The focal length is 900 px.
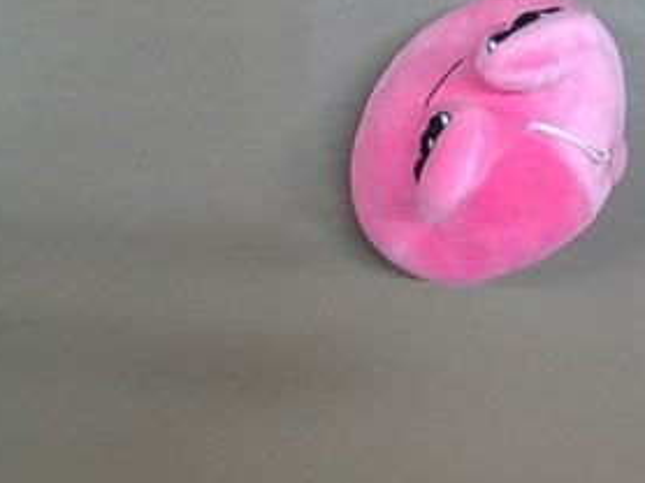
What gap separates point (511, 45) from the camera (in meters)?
0.431

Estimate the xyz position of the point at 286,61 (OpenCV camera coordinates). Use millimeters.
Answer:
(-23, -121, 608)

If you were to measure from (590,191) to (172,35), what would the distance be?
296mm

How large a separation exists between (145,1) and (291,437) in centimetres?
31.5

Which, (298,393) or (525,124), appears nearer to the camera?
(525,124)

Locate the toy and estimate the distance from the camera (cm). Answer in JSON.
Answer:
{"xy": [493, 138], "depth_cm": 45.0}

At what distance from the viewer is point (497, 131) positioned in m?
0.457

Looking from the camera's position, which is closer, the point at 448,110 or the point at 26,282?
the point at 448,110

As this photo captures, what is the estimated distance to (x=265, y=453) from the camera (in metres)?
0.650

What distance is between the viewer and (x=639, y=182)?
600 millimetres

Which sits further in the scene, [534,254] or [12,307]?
[12,307]

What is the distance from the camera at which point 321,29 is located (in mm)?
603

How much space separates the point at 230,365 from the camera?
2.107ft

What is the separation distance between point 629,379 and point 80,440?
0.391 m

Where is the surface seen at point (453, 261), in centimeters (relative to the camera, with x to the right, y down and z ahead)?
(7.8, 1.2, 52.8)

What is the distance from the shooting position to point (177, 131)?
0.621m

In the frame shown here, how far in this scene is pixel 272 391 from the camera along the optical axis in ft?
2.109

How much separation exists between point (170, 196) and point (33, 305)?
12.2cm
